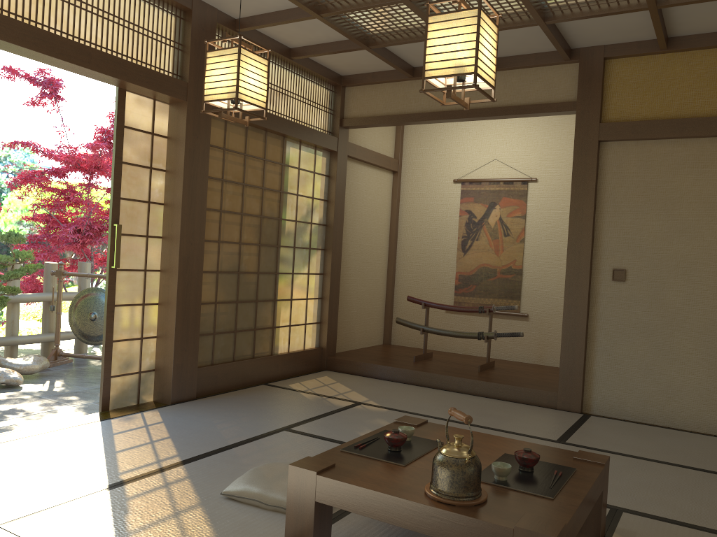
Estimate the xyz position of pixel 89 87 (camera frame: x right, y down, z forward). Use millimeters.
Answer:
(-4456, -3015, 10305)

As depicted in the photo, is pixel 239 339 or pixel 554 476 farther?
pixel 239 339

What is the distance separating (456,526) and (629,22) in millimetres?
4012

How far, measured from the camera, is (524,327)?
6735 mm

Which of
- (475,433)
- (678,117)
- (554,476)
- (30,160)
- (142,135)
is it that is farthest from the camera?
(30,160)

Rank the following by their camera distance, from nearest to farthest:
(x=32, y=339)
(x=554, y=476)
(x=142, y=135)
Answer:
(x=554, y=476) → (x=142, y=135) → (x=32, y=339)

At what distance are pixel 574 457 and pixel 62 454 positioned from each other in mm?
2614

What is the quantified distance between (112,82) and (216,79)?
1546 millimetres

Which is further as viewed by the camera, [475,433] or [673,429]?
[673,429]

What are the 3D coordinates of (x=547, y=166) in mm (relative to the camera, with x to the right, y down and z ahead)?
(2024, -1096, 6635)

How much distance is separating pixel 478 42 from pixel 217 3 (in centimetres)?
300

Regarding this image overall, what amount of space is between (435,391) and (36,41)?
158 inches

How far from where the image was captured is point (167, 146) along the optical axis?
4628 millimetres

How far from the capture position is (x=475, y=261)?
7014mm

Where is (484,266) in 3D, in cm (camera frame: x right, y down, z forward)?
(141, -3, 695)

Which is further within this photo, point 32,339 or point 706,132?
point 32,339

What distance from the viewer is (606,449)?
13.3 ft

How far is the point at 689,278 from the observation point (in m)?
4.74

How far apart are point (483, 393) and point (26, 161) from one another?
319 inches

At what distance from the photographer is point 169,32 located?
4.47 m

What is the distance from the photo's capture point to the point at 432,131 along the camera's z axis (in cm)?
732

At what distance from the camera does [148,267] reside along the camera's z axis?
4.57m

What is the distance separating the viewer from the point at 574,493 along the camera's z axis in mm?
2263
